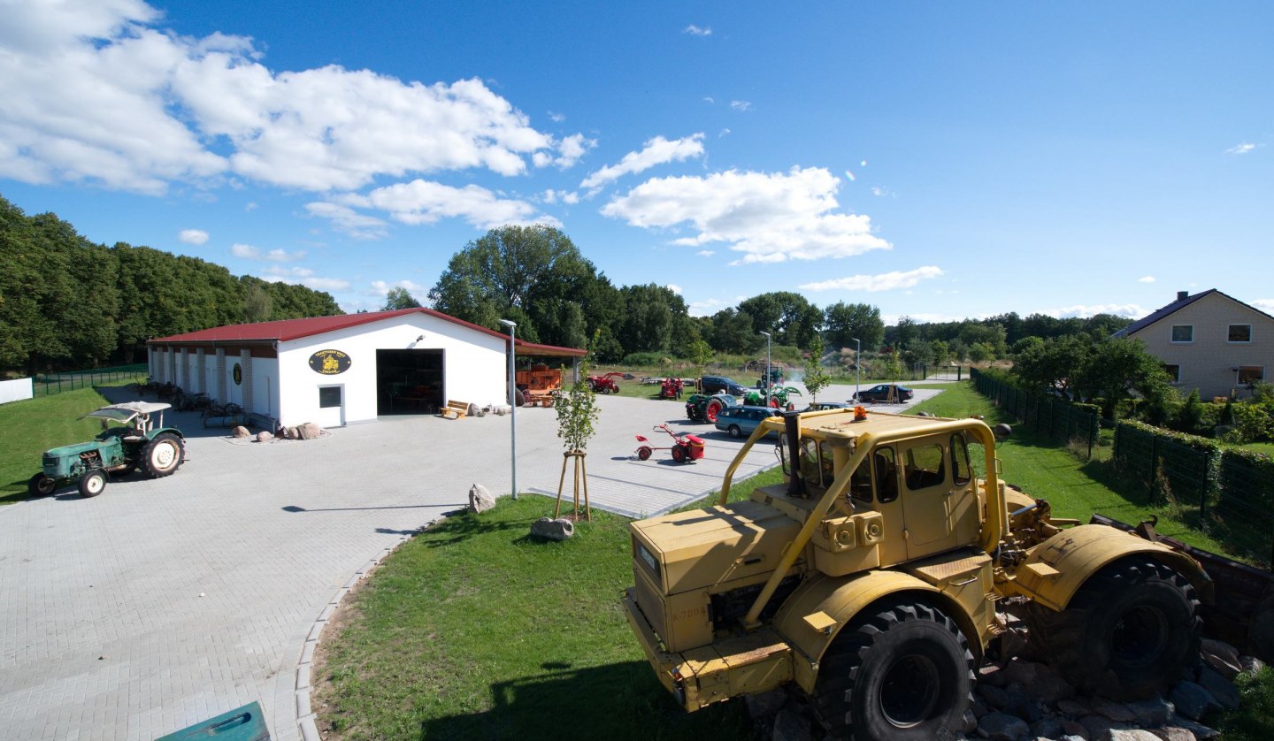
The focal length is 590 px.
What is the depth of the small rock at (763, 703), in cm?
510.5
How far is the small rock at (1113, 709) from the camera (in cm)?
475.0
